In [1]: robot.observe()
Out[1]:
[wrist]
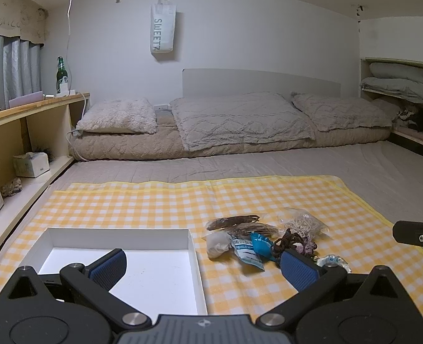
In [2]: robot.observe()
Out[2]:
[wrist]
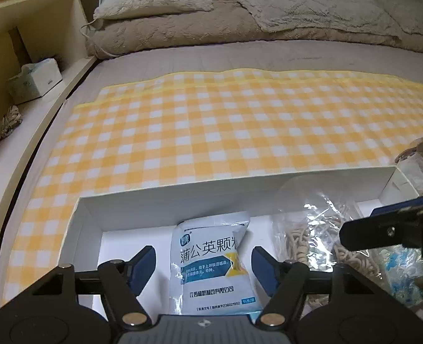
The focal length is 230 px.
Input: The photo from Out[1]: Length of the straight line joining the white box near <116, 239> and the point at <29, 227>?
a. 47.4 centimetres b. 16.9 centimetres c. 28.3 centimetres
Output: c
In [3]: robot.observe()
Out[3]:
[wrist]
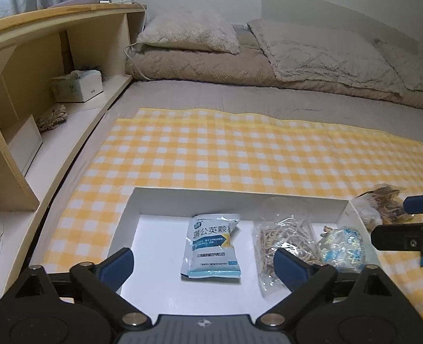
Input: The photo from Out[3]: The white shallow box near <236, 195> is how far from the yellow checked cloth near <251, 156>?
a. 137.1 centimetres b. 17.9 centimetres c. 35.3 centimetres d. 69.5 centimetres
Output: b
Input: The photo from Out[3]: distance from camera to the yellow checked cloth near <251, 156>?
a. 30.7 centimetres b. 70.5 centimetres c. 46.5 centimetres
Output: c
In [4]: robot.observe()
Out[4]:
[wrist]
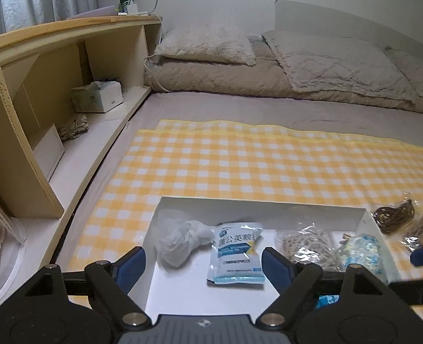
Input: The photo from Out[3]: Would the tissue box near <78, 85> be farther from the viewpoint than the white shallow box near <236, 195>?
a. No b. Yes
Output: b
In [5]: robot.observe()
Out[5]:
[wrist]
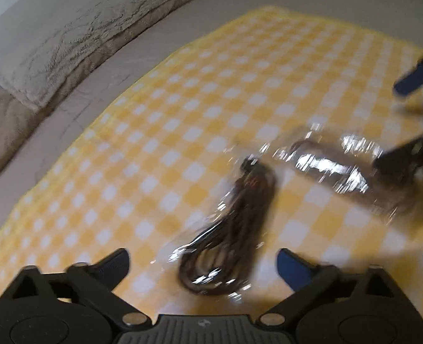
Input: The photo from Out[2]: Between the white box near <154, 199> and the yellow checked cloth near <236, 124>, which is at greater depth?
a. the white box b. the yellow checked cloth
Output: b
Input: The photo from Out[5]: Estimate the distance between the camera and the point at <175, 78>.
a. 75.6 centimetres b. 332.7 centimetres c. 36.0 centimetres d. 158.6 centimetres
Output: c
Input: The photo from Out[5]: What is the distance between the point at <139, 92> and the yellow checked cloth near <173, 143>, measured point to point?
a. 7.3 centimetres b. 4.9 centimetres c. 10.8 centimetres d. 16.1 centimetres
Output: d
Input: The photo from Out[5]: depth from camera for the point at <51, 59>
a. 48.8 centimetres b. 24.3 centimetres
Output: a
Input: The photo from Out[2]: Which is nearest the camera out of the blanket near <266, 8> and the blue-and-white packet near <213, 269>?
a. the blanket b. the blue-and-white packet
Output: b
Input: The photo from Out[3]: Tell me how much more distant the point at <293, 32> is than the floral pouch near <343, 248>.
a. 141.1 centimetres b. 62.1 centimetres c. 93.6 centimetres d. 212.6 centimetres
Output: b
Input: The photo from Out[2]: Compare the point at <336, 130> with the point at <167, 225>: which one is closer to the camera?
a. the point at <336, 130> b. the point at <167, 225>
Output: b
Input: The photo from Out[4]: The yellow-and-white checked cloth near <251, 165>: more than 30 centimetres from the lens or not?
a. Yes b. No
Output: a
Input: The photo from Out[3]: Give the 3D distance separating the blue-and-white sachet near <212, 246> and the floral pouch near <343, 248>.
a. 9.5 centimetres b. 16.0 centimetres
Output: b
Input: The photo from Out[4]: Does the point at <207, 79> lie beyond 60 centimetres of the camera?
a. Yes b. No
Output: a
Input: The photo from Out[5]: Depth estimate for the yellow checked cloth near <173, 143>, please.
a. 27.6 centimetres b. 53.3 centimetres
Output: a
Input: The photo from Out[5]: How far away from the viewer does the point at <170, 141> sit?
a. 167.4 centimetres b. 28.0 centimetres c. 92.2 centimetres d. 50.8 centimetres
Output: b
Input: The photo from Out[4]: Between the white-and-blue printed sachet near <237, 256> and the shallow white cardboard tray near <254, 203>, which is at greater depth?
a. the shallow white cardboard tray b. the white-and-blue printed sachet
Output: a
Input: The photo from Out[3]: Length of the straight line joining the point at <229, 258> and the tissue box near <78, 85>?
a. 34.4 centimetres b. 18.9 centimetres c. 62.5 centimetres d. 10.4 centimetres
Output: c
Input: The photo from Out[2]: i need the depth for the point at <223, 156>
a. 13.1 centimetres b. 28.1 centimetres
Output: b
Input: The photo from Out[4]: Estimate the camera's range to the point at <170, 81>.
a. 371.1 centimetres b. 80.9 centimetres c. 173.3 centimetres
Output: b
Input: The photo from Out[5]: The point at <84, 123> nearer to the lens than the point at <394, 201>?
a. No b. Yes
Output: a
